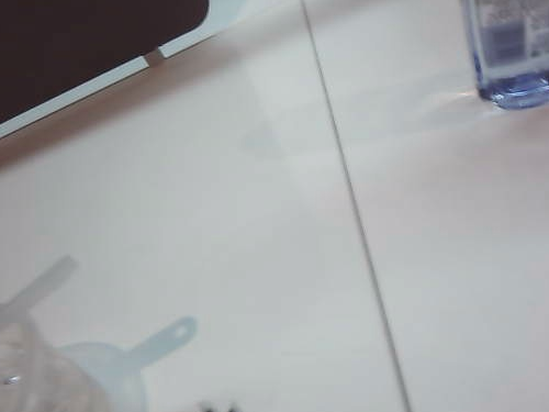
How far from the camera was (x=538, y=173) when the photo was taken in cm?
27.4

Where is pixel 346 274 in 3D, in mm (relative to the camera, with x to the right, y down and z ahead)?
(40, 38, 280)

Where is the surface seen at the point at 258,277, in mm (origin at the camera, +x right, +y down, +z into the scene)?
(-10, 44, 306)

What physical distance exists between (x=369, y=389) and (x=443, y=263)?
77mm

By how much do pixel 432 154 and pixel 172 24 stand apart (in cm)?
41.3

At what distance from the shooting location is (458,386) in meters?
0.211

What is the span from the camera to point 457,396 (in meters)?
0.209

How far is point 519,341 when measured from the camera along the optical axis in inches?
8.44

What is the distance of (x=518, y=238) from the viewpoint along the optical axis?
0.820 ft

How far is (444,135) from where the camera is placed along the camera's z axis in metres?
0.327

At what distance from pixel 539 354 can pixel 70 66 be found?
0.615 meters

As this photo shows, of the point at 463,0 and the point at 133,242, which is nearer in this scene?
the point at 463,0

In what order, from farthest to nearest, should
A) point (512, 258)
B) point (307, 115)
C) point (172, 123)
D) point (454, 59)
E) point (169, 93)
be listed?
point (169, 93)
point (172, 123)
point (307, 115)
point (454, 59)
point (512, 258)

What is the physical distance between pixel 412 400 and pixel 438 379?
0.048 feet

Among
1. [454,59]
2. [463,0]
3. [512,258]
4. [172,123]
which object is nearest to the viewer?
[512,258]

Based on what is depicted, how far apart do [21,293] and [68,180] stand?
15.1 cm

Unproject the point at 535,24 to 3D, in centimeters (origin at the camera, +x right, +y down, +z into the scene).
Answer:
(14.4, -10.0, 28.2)

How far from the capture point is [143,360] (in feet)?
0.978

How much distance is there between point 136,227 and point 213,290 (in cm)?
12.0

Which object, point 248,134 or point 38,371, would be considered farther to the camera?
point 248,134

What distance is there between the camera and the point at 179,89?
0.566m

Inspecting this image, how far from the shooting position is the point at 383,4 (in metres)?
0.496

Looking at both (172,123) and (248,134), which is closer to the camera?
(248,134)
